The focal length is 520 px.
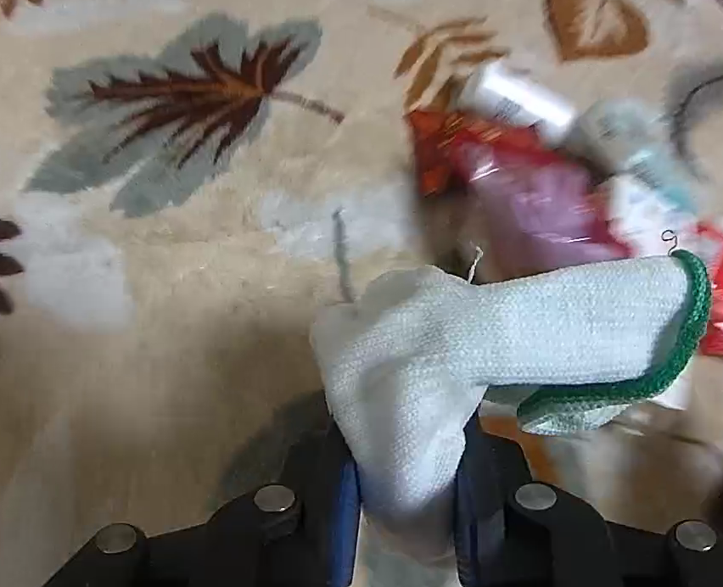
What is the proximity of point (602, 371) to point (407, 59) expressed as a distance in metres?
0.248

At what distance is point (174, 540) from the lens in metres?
0.071

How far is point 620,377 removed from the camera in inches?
3.20

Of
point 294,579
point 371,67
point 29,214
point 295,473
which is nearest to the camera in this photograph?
point 294,579

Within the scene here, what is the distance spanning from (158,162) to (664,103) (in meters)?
0.353

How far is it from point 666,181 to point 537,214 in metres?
0.119

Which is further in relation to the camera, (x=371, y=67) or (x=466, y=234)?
(x=371, y=67)

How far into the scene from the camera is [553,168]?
0.183 metres

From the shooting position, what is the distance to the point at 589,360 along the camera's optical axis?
0.080 meters

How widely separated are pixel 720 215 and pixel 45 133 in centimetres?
40.5

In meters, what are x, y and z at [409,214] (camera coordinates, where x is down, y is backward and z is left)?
(-0.035, -0.230, -0.021)

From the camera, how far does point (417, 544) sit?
89 mm

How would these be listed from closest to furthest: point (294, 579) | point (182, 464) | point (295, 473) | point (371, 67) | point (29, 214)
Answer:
point (294, 579) → point (295, 473) → point (182, 464) → point (29, 214) → point (371, 67)

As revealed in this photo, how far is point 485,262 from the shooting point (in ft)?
0.673

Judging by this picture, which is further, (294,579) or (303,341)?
(303,341)

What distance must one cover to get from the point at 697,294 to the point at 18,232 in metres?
0.232

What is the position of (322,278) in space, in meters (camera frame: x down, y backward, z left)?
(-0.006, -0.208, 0.016)

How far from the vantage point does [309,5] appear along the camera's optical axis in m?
0.287

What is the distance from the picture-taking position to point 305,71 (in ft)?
0.844

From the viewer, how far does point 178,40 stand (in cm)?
25.2

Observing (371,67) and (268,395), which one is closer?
(268,395)

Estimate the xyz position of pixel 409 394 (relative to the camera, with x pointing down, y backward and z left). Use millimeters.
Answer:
(16, -82, -8)

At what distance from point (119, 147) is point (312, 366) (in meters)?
0.134
